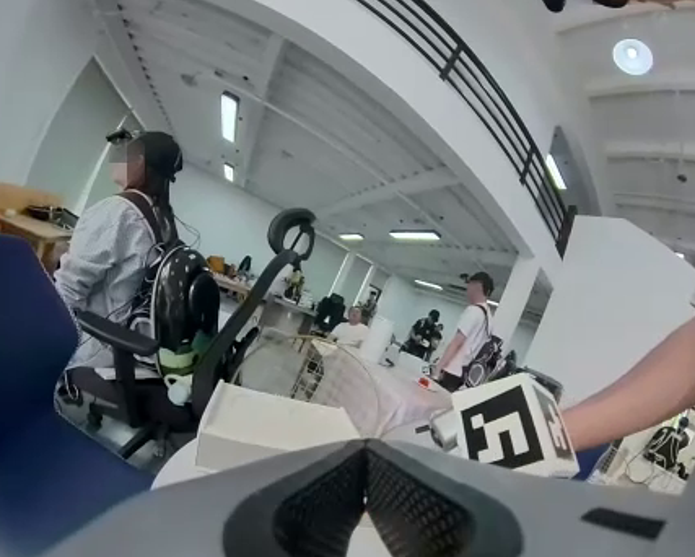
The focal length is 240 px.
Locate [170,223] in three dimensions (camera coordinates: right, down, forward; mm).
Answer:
(-595, -201, 748)

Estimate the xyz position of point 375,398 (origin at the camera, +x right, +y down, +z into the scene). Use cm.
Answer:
(12.0, 52.8, 99.4)

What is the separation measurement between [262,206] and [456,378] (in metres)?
5.49

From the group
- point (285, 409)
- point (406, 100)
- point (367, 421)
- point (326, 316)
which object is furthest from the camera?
point (326, 316)

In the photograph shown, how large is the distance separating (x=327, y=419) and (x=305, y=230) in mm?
654

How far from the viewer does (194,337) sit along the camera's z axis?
0.70 metres

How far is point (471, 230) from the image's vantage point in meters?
3.52

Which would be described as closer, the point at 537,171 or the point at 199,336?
the point at 199,336

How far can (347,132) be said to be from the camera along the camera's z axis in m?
2.72

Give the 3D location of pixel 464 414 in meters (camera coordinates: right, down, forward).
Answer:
(0.084, 0.095, 0.146)

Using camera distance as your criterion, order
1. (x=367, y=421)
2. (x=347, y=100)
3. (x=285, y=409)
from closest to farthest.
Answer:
(x=285, y=409), (x=367, y=421), (x=347, y=100)

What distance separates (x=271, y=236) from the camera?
70.1 centimetres

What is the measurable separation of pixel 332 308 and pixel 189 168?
4.41m

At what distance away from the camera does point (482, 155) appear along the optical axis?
1968 millimetres

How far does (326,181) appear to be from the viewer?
13.815 feet

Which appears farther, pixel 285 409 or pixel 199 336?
pixel 199 336

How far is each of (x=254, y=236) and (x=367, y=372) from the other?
17.272ft

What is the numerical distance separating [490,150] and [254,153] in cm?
381.4

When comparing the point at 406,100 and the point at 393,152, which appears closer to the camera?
the point at 406,100

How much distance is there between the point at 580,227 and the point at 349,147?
368.6 cm

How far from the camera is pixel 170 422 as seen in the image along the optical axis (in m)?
0.58

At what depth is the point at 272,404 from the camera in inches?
14.98

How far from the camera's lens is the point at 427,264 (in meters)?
5.22
